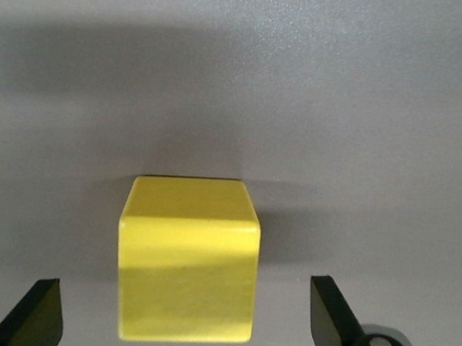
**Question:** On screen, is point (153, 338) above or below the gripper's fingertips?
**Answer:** below

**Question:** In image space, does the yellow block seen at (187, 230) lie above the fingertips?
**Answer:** yes

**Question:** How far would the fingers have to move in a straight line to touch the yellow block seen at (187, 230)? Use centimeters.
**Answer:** ~3.1 cm

